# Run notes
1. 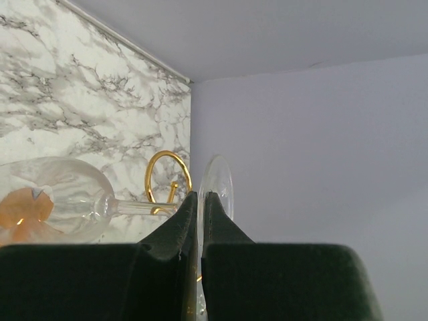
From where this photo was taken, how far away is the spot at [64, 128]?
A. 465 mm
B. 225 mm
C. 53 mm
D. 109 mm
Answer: A
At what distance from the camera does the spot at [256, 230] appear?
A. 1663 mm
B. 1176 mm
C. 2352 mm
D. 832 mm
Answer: D
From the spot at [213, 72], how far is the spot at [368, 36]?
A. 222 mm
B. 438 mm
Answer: B
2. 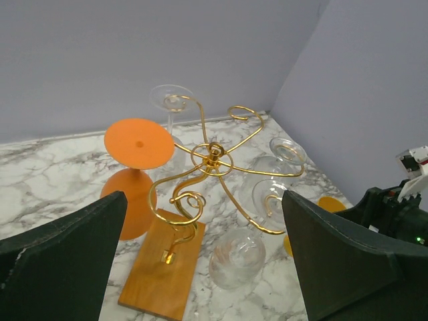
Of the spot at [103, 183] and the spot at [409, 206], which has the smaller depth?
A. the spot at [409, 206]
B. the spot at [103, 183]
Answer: A
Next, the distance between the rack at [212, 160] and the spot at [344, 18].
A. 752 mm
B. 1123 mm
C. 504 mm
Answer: A
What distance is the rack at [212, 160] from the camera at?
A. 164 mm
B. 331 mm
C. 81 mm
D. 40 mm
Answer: B
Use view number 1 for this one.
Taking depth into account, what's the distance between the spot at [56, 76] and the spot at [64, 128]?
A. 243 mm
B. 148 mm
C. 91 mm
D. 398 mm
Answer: C
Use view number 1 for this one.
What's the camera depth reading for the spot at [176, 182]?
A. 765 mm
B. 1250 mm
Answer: A
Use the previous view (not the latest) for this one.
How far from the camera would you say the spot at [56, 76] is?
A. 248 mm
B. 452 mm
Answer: B
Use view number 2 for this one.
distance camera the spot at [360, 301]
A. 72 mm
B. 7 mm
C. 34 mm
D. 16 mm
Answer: A
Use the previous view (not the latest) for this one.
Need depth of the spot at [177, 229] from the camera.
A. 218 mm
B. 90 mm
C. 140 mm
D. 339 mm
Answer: B
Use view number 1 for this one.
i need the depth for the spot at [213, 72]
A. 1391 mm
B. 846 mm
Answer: B
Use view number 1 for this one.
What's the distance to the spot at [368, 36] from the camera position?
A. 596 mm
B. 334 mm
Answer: A
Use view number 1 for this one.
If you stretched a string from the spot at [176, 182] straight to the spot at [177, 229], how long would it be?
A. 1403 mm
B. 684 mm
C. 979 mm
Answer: B
